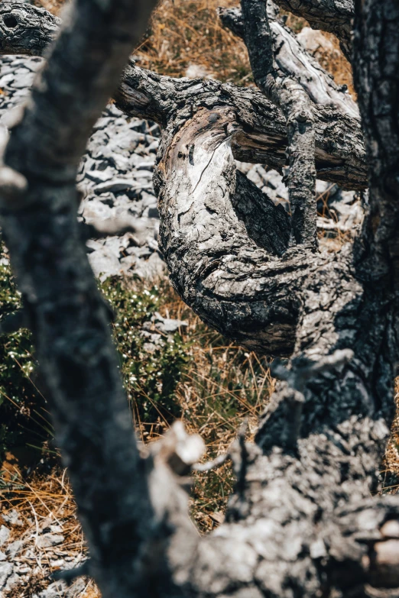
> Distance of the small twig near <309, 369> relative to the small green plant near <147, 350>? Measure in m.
0.94 m
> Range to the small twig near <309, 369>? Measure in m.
1.14 m
